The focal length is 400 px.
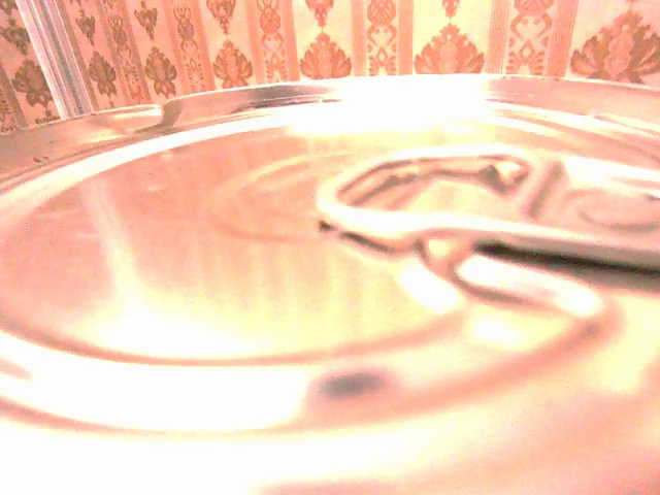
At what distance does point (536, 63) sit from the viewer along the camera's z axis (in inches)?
14.14

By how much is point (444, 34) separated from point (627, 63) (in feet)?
0.51

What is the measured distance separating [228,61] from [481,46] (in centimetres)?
31.9

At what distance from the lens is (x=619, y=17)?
12.53 inches

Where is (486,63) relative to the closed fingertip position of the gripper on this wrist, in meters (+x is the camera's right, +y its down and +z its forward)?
(0.144, -0.210, 0.286)

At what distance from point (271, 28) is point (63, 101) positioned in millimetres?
442

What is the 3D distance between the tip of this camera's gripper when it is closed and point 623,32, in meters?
0.39

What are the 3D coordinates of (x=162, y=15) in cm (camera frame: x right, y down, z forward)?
(-23.3, -31.5, 54.3)

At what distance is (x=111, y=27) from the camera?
598 mm

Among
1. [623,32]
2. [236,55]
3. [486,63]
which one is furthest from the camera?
[236,55]

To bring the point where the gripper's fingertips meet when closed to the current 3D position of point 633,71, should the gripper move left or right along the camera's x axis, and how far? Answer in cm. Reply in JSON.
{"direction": "right", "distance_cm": 24.7}

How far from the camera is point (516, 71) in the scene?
37.1 centimetres

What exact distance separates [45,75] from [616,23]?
2.582 ft

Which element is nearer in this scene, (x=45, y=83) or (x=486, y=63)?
(x=486, y=63)

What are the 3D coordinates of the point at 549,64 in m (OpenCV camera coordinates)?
(0.193, -0.163, 0.355)

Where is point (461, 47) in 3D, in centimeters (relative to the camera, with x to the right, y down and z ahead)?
(12.3, -19.1, 38.3)

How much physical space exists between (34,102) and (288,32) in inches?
18.97

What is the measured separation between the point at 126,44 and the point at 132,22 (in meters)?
0.04

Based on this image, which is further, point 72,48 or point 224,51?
point 72,48

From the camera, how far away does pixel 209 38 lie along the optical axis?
522mm

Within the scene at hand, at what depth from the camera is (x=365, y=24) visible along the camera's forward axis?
418mm

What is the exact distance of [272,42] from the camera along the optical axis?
0.48m

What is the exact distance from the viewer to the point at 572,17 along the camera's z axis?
0.33 m

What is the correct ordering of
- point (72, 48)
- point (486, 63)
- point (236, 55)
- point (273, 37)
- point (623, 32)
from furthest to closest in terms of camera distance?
point (72, 48) → point (236, 55) → point (273, 37) → point (486, 63) → point (623, 32)

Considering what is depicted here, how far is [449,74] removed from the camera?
398 mm

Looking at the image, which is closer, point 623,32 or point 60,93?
point 623,32
